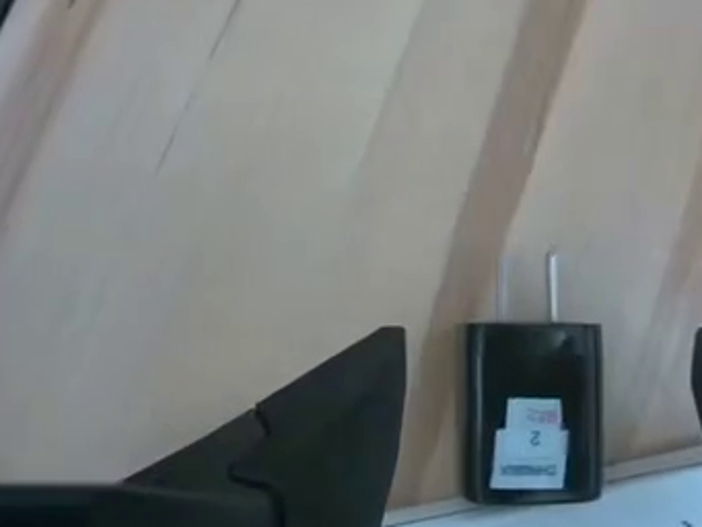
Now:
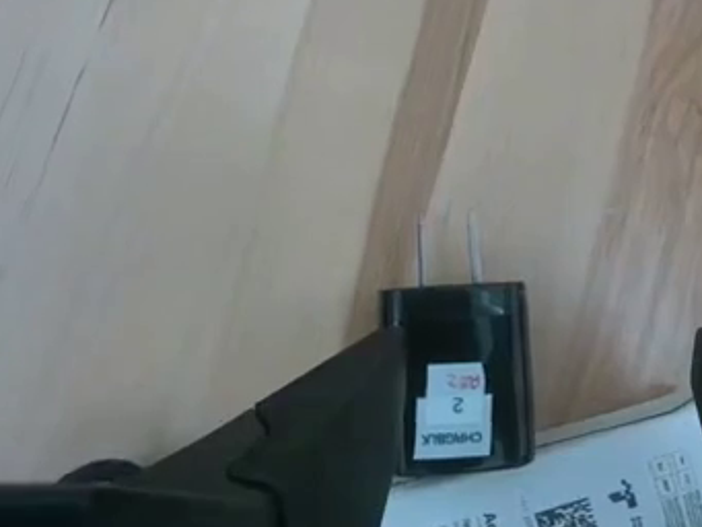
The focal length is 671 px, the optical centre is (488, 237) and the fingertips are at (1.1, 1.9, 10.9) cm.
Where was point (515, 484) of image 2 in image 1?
[581, 518]
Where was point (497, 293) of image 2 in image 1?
[574, 333]
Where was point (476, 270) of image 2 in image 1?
[554, 310]
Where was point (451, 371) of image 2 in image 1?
[531, 406]
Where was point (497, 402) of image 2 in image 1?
[572, 438]
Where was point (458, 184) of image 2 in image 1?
[534, 225]
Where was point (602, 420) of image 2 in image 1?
[665, 460]
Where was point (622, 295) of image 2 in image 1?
[685, 339]
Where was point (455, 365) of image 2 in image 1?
[535, 400]
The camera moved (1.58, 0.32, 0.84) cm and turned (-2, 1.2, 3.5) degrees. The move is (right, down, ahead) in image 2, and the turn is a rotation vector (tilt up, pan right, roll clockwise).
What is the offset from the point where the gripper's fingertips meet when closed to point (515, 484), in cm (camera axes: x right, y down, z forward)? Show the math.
Match in image 1: (581, 518)
Lens distortion: small
With the camera's turn undone = (581, 518) rotated by (2, -1.2, -3.5) degrees = (582, 484)
Shift in x = 582 − 515 = 67 px
Pixels from centre = 582 − 488 = 94 px
Depth = (focal length × move right − pixels from centre × move ahead) / shift = (671 × 1.58 − 94 × 0.84) / 67 = (1060.18 − 78.96) / 67 = 981.22 / 67 = 14.6 cm
Right of the camera = (x − centre x) × depth / focal length = (515 − 488) × 14.6 / 671 = 0.6 cm
Down from the camera = (y − centre y) × depth / focal length = (484 − 237) × 14.6 / 671 = 5.4 cm
From the fingertips = (right, down, depth) − fingertips = (0.6, 5.4, 14.6) − (1.1, 1.9, 10.9) = (-0.5, 3.5, 3.7) cm
Between the fingers? no
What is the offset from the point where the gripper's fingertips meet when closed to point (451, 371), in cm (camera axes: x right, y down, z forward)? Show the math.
Match in image 1: (531, 406)
Lens distortion: small
With the camera's turn undone = (531, 406) rotated by (2, -1.2, -3.5) degrees = (526, 379)
Shift in x = 526 − 451 = 75 px
Pixels from centre = 526 − 488 = 38 px
Depth = (focal length × move right − pixels from centre × move ahead) / shift = (671 × 1.58 − 38 × 0.84) / 75 = (1060.18 − 31.92) / 75 = 1028.26 / 75 = 13.7 cm
Right of the camera = (x − centre x) × depth / focal length = (451 − 488) × 13.7 / 671 = -0.8 cm
Down from the camera = (y − centre y) × depth / focal length = (371 − 237) × 13.7 / 671 = 2.7 cm
From the fingertips = (right, down, depth) − fingertips = (-0.8, 2.7, 13.7) − (1.1, 1.9, 10.9) = (-1.9, 0.8, 2.8) cm
Between the fingers? no
